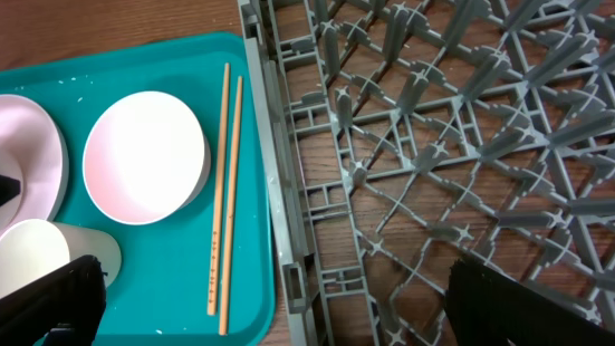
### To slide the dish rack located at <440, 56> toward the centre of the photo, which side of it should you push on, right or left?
Right.

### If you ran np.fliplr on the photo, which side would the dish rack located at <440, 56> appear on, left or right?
Left.

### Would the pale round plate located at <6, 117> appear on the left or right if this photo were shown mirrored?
Right.

